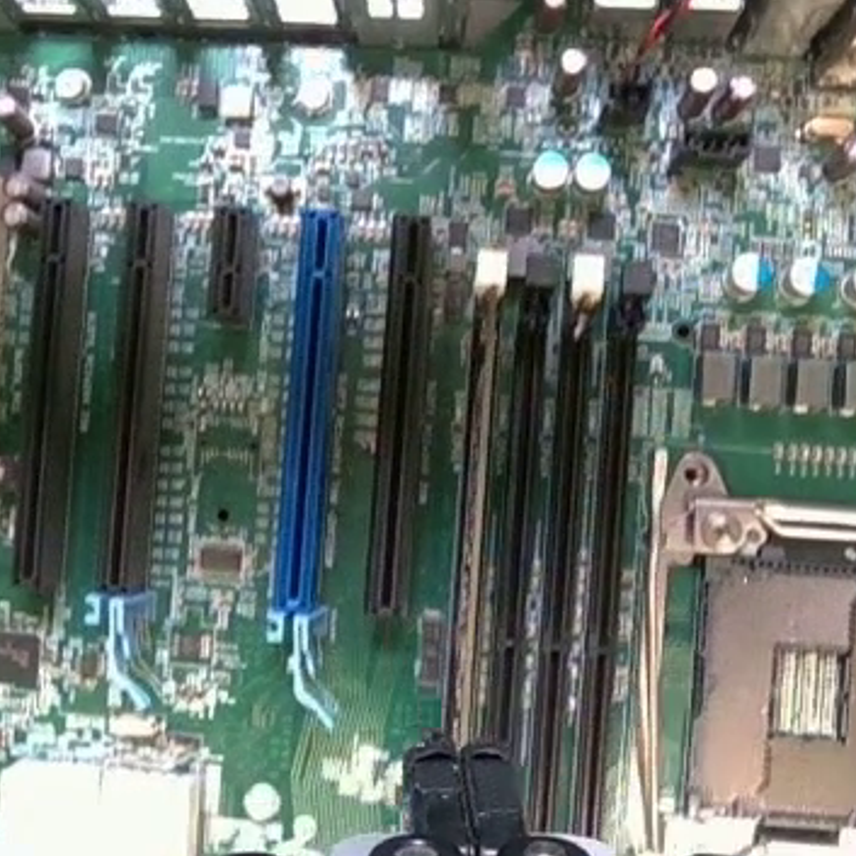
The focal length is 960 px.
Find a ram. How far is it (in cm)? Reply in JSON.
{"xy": [474, 495], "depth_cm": 21.7}
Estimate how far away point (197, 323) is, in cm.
22.4
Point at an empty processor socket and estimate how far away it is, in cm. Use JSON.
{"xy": [811, 689], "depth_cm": 21.2}
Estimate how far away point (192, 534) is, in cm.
22.4
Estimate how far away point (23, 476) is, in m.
0.217
